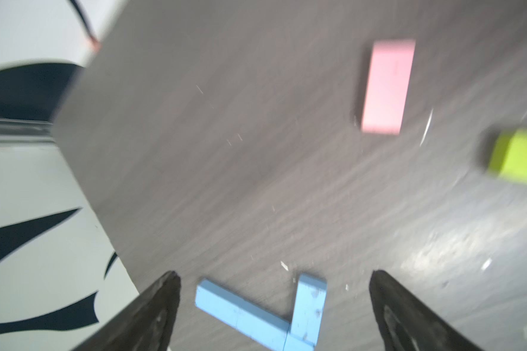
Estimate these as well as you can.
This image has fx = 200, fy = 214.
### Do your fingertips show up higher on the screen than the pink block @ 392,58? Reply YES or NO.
NO.

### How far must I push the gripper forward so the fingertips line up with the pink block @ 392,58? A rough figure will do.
Approximately 11cm.

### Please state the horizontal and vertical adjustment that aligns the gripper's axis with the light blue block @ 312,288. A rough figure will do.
Move 4cm to the right and 10cm down to align with the light blue block @ 312,288.

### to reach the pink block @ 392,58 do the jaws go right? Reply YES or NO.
YES

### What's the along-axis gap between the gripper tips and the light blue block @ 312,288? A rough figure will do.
The light blue block @ 312,288: 7cm.

